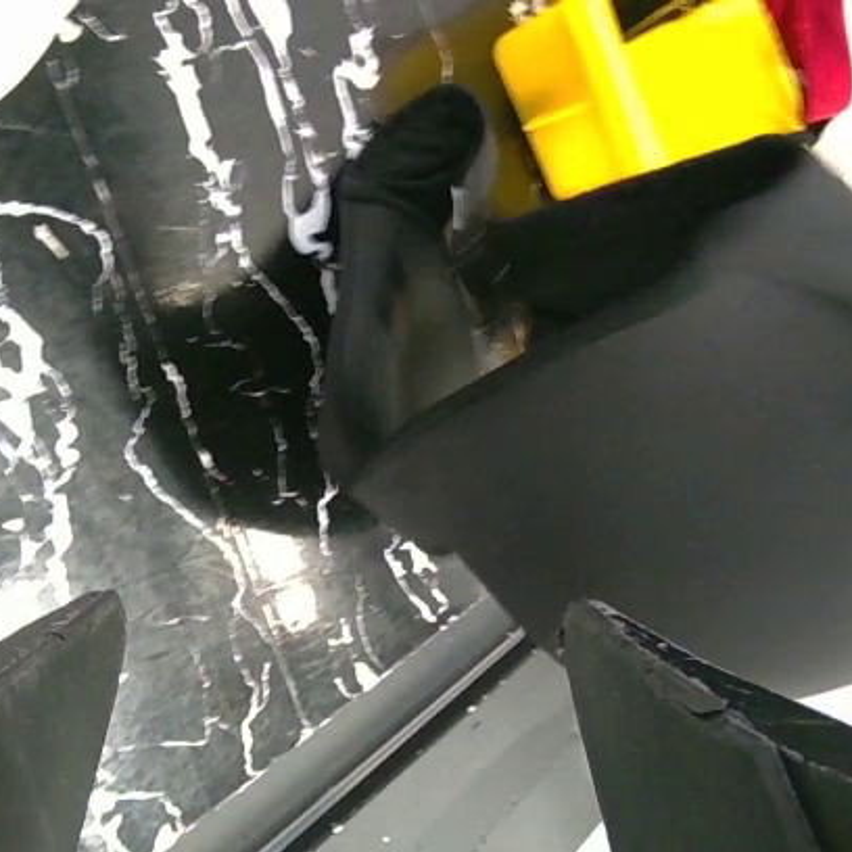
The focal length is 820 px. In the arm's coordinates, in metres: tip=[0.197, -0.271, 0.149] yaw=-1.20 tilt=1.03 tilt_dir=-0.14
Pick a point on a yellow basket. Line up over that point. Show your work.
Yellow basket: at (610, 109)
Where the gripper would land: (67, 558)
Error right in the picture: about 0.197 m
Error up in the picture: about 0.180 m
Picture right, in the arm's axes = (cos(yaw), sin(yaw)) = (cos(-1.20), sin(-1.20)) = (0.362, -0.932)
Picture up, in the arm's axes = (-sin(yaw), cos(yaw)) = (0.932, 0.362)
Move = error right * picture right + error up * picture up = 0.197 * (0.362, -0.932) + 0.180 * (0.932, 0.362) = (0.239, -0.118) m
New position = tip + move = (0.197, -0.271) + (0.239, -0.118) = (0.436, -0.389) m
Distance to move = sqrt(0.239^2 + (-0.118)^2) = 0.267 m
Already lined up (within 0.02 m)? 0.267 >= 0.02, so no
